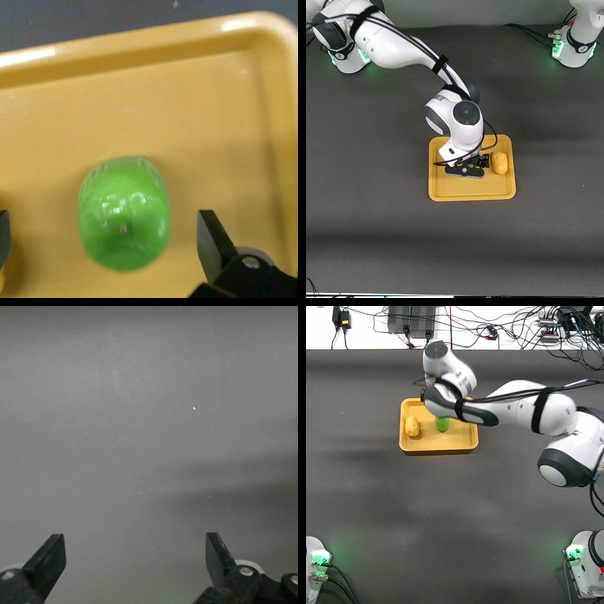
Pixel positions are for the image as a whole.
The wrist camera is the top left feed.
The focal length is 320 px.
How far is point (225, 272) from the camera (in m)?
0.100
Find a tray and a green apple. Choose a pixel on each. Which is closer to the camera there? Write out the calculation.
Tray: at (100, 117), depth ≈ 26.1 cm
Green apple: at (125, 213), depth ≈ 18.2 cm
Depths: 18.2 < 26.1
Closer to the camera: green apple
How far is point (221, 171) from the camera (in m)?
0.260
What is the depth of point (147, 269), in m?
0.263
